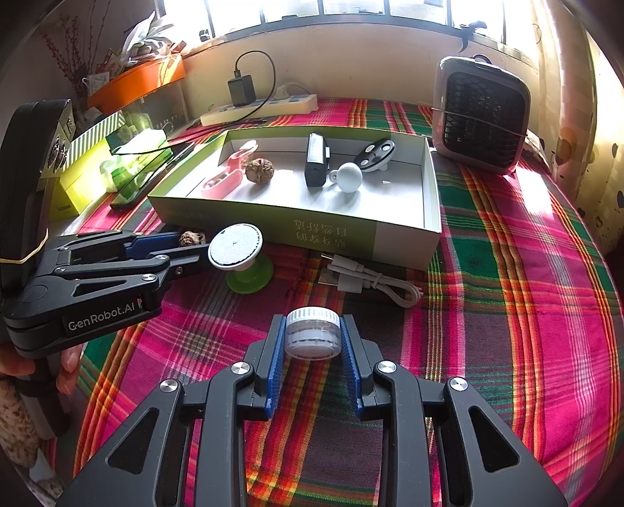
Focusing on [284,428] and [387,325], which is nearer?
[284,428]

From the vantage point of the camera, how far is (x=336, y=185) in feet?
0.695

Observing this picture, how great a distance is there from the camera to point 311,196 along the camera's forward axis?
20.5 cm

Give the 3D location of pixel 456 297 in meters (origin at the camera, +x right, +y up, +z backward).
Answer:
(0.092, -0.023, -0.129)

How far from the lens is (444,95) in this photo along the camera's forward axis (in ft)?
0.595

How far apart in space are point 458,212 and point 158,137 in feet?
1.534

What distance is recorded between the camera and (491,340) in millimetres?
108

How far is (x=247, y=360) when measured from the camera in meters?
0.084

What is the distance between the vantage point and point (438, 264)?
0.483ft

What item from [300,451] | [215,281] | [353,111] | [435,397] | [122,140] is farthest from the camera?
[122,140]

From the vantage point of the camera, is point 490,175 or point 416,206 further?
point 490,175

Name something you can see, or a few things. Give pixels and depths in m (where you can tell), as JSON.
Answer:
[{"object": "white cable", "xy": [371, 281]}, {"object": "power strip", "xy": [265, 109], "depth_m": 0.391}, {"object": "white lid", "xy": [313, 315], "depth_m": 0.108}, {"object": "small heater", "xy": [482, 113], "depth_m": 0.168}]

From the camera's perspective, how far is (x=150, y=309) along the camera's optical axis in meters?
0.088

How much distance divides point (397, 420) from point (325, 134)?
0.258 m

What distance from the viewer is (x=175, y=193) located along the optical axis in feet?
0.704

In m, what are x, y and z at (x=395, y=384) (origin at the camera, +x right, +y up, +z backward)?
(0.029, -0.041, -0.069)

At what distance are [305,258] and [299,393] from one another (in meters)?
0.088

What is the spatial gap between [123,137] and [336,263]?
666 millimetres
